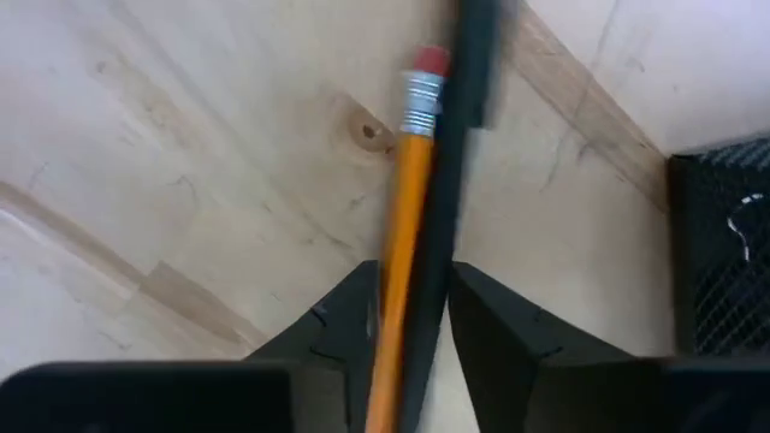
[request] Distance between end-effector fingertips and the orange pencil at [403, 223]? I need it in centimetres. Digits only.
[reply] 2.2
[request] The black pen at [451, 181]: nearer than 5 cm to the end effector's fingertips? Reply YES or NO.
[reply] YES.
